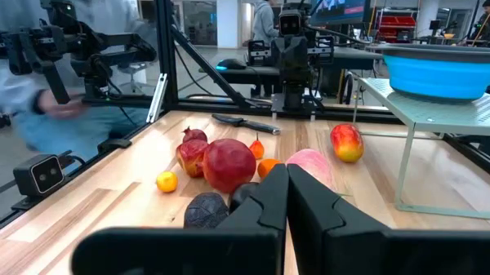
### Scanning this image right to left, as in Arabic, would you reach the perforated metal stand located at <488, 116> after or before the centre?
before

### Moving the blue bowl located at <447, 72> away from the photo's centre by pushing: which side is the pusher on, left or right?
left

